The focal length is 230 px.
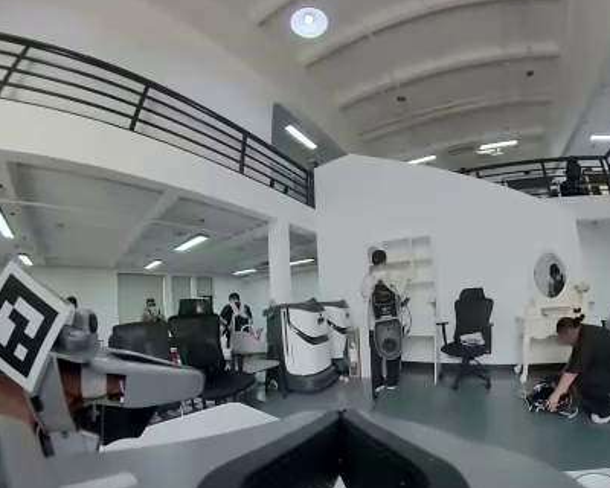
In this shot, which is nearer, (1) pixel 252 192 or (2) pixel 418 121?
(1) pixel 252 192

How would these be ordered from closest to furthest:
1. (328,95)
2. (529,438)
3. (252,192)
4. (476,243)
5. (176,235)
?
1. (529,438)
2. (476,243)
3. (252,192)
4. (176,235)
5. (328,95)

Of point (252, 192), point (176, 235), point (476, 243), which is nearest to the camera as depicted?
point (476, 243)

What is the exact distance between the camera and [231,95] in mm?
3466

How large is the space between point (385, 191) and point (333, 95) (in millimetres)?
3568

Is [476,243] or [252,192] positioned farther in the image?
[252,192]

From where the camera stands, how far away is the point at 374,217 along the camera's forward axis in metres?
3.433

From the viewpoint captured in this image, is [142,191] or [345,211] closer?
[142,191]

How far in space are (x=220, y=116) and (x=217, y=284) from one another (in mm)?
4415

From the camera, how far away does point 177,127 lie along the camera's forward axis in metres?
2.736

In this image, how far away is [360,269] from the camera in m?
3.384

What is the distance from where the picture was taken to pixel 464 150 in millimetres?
5802

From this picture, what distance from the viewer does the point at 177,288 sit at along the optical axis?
592.4cm

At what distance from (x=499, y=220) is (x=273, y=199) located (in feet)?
10.161

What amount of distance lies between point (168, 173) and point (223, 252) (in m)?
3.012

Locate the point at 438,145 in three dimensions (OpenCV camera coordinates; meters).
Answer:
(3.759, -3.071, 6.081)

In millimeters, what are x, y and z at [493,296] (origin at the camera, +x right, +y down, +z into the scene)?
(2319, 549, 2227)

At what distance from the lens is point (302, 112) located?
4629 millimetres

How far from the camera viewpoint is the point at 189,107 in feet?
9.401

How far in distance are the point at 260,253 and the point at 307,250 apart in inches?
45.70

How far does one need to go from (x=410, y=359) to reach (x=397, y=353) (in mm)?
867

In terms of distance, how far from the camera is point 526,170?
343.6 cm

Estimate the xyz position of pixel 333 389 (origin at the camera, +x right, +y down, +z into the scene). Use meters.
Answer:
(0.292, 1.673, 2.293)
